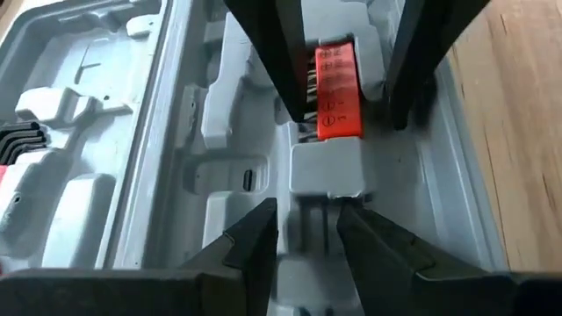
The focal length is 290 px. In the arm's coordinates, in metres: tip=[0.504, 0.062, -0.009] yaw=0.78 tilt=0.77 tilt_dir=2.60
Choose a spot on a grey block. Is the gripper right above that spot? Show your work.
Grey block: pixel (327, 167)
Going straight down, the gripper lands at: (309, 210)
Gap right in the picture ≈ 0.008 m
Gap up in the picture ≈ 0.011 m
Picture right, in the arm's axes = (cos(yaw), sin(yaw)) = (cos(0.78), sin(0.78)) = (0.711, 0.703)
Picture up, in the arm's axes = (-sin(yaw), cos(yaw)) = (-0.703, 0.711)
Move = gap right × picture right + gap up × picture up = 0.008 × (0.711, 0.703) + 0.011 × (-0.703, 0.711) = (-0.002, 0.013) m
Target = tip + move = (0.504, 0.062) + (-0.002, 0.013) = (0.502, 0.075) m
Length of the move = √((-0.002)² + 0.013²) = 0.013 m
Lined up (within 0.02 m)? 0.013 < 0.02, so yes
